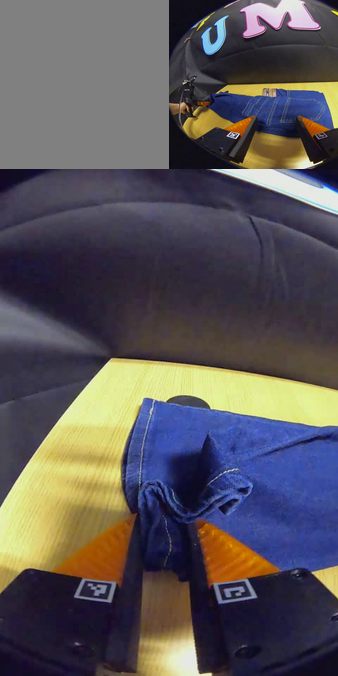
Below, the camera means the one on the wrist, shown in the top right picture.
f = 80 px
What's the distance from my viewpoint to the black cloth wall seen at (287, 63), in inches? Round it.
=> Approximately 14 inches.
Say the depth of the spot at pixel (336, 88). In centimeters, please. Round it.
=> That's 21 centimeters.
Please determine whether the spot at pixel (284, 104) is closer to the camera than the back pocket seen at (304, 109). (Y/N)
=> N.
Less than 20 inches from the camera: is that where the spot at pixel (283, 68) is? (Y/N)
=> Y.
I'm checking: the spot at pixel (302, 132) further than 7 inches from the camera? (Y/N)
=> N.
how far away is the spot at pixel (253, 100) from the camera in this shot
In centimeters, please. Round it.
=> Looks like 33 centimeters.
